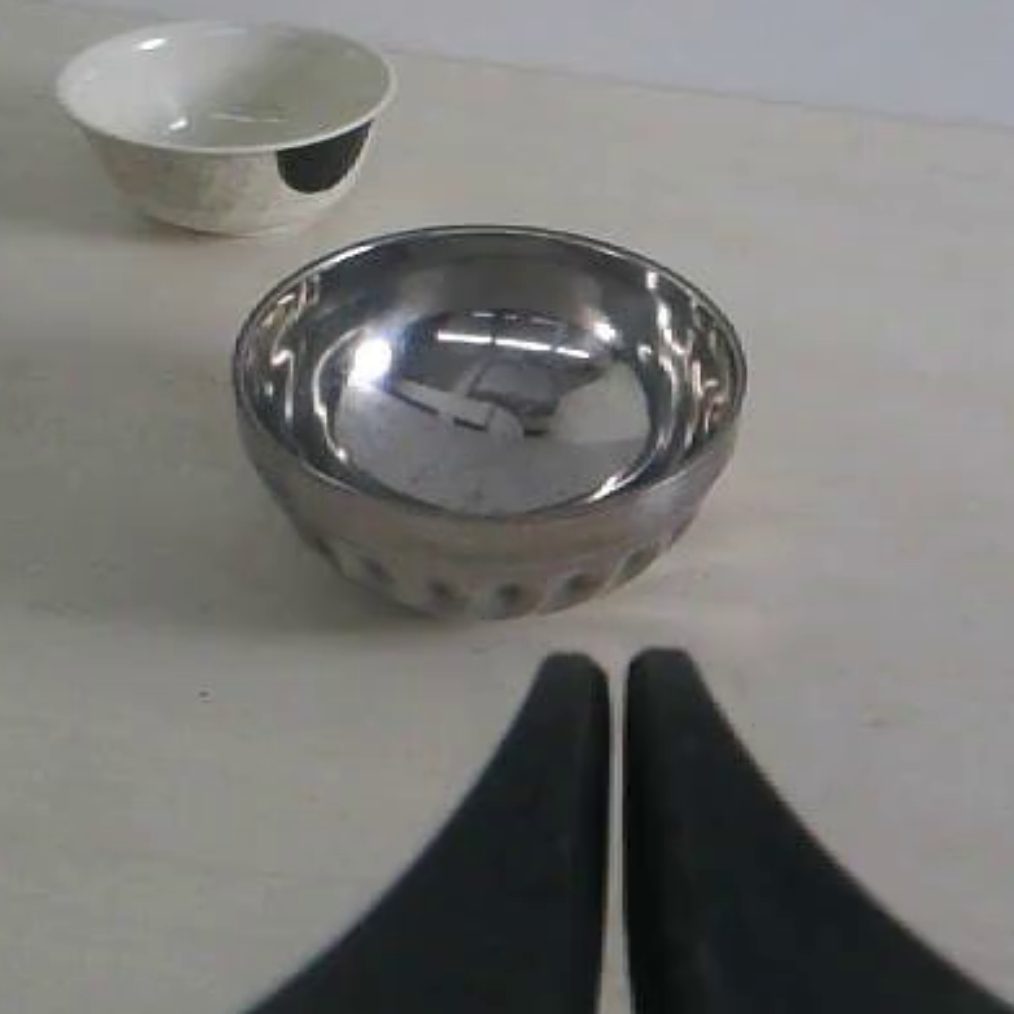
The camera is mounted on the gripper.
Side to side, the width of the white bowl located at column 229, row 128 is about 10.0 cm.
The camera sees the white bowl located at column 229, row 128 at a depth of 55.2 cm.
